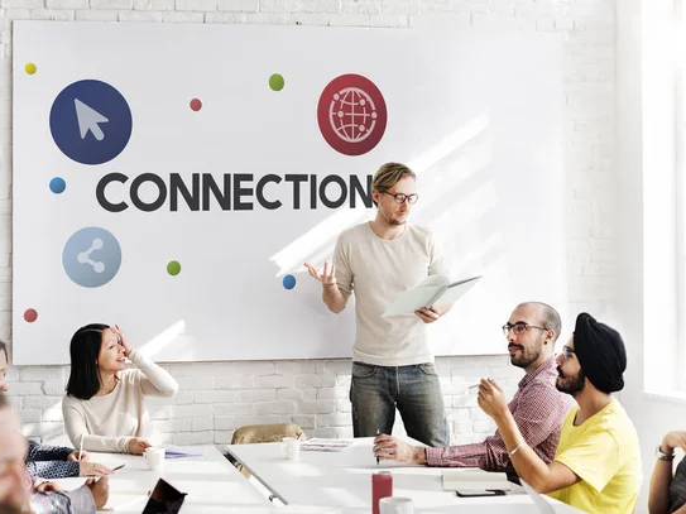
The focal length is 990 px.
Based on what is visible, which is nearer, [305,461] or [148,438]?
[305,461]

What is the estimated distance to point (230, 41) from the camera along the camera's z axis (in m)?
5.38

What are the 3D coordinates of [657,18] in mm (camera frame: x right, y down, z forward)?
(1767, -1342, 5567)

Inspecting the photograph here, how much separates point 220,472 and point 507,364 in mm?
2614

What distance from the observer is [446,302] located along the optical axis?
488 centimetres

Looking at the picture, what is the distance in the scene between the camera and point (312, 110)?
5.46 metres

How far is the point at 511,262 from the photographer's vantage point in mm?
5676

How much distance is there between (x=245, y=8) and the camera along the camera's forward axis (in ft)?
17.7

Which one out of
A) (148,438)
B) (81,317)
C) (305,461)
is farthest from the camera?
(81,317)

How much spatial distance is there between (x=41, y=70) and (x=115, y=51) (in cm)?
40

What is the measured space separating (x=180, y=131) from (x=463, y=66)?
1.64 metres

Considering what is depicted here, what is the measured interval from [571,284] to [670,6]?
1.66 meters

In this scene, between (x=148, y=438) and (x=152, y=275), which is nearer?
(x=148, y=438)

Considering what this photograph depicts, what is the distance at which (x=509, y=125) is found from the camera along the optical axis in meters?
5.69

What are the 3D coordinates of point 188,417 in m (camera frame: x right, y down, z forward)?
(-0.83, 0.87, 5.35)

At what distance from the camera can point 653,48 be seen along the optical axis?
557 centimetres

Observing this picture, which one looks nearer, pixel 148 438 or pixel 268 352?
pixel 148 438

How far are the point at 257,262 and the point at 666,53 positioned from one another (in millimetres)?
2568

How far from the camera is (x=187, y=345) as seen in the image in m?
5.29

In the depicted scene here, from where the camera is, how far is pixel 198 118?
5336mm

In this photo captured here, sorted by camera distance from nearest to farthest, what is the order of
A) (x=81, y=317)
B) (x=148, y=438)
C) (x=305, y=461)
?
1. (x=305, y=461)
2. (x=148, y=438)
3. (x=81, y=317)

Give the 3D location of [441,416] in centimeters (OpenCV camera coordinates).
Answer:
(51, 83, 513)

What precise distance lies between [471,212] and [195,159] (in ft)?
5.18
